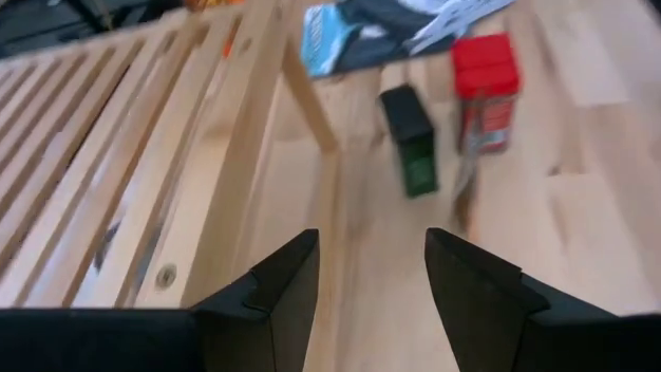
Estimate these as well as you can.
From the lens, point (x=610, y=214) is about 10.5 in away.
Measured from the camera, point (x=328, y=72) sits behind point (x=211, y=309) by 15.4 in.
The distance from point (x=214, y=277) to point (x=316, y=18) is 19.0 in.
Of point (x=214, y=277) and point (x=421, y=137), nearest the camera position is point (x=214, y=277).
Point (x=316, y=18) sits 20.8 in from the camera.
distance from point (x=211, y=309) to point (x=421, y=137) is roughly 8.7 in
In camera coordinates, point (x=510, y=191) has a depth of 11.8 in.
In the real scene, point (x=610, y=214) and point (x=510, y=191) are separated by 2.9 in, point to point.
